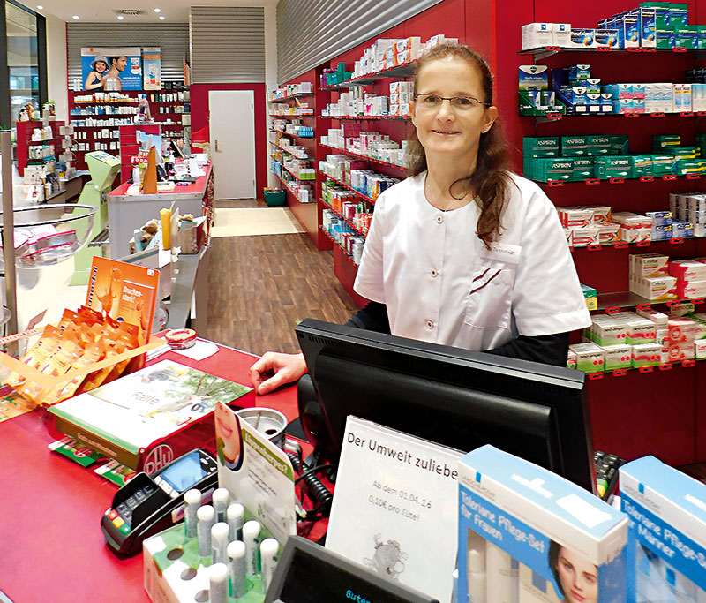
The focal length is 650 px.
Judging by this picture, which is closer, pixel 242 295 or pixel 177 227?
pixel 177 227

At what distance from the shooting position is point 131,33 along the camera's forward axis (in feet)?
54.1

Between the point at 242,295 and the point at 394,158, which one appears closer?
the point at 394,158

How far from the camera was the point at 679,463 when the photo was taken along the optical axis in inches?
138

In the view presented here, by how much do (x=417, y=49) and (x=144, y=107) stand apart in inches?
325

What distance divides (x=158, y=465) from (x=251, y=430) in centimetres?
42

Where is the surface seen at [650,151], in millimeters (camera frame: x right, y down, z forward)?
(1491, -751, 3234)

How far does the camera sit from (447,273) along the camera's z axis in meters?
1.87

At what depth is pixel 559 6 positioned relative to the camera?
119 inches

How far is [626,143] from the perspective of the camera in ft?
10.3

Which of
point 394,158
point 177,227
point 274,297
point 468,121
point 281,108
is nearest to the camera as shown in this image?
point 468,121

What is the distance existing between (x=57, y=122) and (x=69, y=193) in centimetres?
162

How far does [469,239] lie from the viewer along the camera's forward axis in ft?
5.97

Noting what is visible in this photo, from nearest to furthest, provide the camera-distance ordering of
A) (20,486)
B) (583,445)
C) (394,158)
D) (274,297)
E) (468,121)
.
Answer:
(583,445)
(20,486)
(468,121)
(394,158)
(274,297)

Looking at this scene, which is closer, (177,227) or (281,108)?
(177,227)

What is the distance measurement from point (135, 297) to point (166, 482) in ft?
2.48

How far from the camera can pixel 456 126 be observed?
5.64ft

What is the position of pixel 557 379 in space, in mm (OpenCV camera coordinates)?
(269, 102, 852)

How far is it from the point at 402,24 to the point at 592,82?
2.24 m

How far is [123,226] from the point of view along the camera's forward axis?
5.72 meters

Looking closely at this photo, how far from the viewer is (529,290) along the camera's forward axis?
1730mm

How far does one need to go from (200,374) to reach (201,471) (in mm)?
428

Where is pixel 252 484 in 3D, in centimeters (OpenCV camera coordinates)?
(-17, 31, 108)
